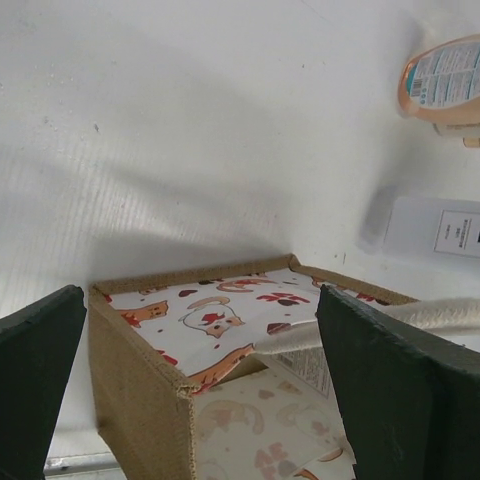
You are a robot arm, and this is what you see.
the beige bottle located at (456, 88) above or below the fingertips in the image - Above.
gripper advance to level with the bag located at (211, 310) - 5.2 centimeters.
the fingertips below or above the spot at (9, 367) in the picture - Above.
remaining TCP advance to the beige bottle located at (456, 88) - 29.4 centimeters.
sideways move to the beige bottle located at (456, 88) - Right: 25.4 centimeters.
